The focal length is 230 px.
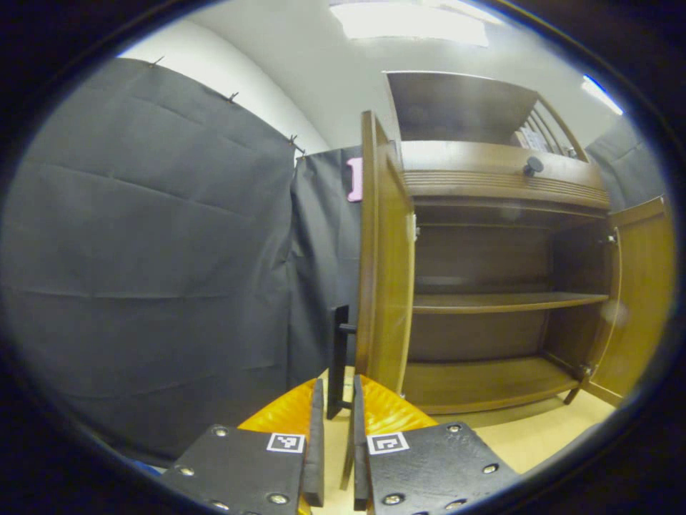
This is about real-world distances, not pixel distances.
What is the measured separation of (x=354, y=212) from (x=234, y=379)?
121.7cm

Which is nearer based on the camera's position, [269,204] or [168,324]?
[168,324]

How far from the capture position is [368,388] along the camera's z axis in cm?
11.8

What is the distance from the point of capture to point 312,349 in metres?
1.202

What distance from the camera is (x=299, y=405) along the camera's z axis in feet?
0.319

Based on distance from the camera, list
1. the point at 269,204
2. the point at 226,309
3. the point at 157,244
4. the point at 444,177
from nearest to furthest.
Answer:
1. the point at 444,177
2. the point at 157,244
3. the point at 226,309
4. the point at 269,204

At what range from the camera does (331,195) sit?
140.9cm

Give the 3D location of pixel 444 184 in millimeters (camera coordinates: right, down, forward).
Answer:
(216, -174, 430)

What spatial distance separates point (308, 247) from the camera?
1333mm

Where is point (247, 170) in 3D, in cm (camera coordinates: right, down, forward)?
(-49.2, -52.1, 104.5)

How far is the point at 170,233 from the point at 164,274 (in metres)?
0.167

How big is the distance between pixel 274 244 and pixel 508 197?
112.5 centimetres

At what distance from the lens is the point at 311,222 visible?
1363 mm

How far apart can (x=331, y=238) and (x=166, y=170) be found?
3.199ft

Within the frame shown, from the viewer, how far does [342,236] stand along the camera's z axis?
133.6 centimetres

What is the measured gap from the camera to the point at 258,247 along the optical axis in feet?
3.641

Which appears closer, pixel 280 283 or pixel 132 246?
pixel 132 246

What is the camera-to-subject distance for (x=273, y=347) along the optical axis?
1.092 meters

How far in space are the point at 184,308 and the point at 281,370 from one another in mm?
716

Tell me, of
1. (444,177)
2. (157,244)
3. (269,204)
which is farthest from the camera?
(269,204)

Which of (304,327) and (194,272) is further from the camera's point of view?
(304,327)

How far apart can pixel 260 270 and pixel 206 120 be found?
2.996ft

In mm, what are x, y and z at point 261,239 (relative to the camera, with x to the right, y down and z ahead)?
(-425, -105, 1134)
